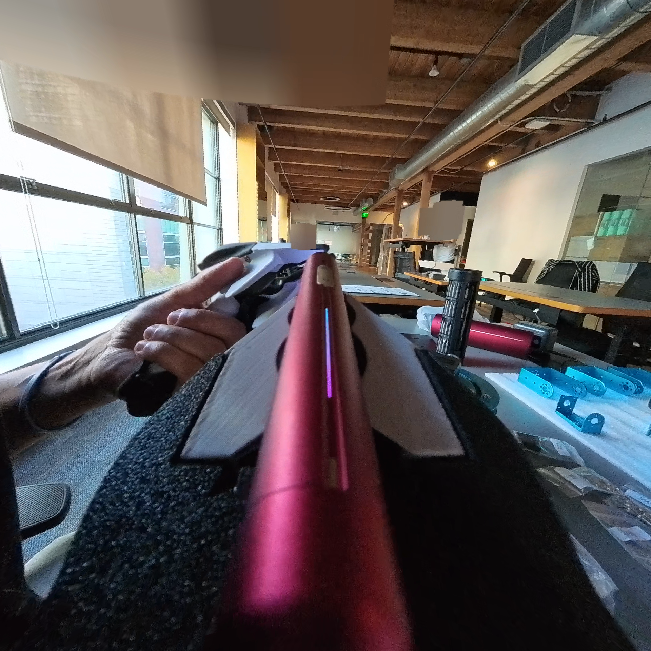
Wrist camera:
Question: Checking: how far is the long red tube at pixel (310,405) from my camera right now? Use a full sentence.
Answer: The camera is separated from the long red tube at pixel (310,405) by 6.4 cm.

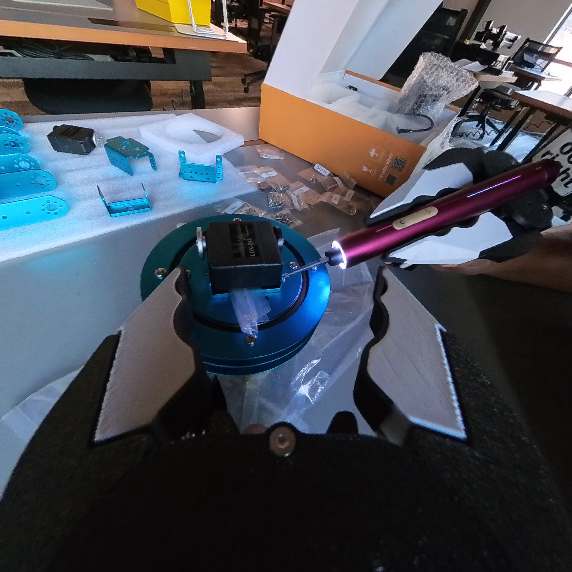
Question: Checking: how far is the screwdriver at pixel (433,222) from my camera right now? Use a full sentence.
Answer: The camera is separated from the screwdriver at pixel (433,222) by 15.1 cm.

